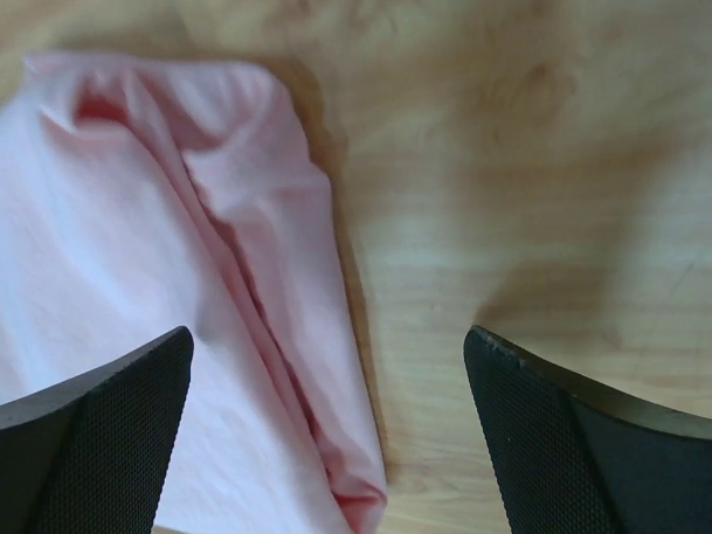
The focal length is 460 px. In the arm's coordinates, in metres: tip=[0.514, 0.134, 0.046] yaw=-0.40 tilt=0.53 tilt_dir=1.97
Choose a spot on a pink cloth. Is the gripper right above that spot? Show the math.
Pink cloth: at (146, 198)
Where the gripper would land: (345, 317)
Offset right in the picture ≈ -0.056 m
Offset up in the picture ≈ 0.045 m
Picture right, in the arm's axes = (cos(yaw), sin(yaw)) = (cos(-0.40), sin(-0.40)) = (0.921, -0.389)
Picture up, in the arm's axes = (-sin(yaw), cos(yaw)) = (0.389, 0.921)
Move = offset right * picture right + offset up * picture up = -0.056 * (0.921, -0.389) + 0.045 * (0.389, 0.921) = (-0.034, 0.063) m
Target = tip + move = (0.514, 0.134) + (-0.034, 0.063) = (0.480, 0.197) m
Length of the move = sqrt((-0.034)^2 + 0.063^2) = 0.072 m
Lined up (within 0.02 m)? 0.072 >= 0.02, so no
